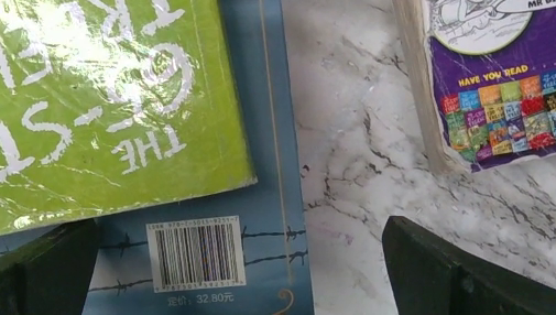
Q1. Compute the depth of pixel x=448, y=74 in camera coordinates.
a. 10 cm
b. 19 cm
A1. b.

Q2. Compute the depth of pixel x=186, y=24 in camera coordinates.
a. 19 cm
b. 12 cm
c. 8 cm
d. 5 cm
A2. b.

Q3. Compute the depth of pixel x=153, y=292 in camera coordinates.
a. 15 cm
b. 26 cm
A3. a.

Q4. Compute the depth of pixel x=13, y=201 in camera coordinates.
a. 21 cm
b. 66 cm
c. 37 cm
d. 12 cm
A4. d.

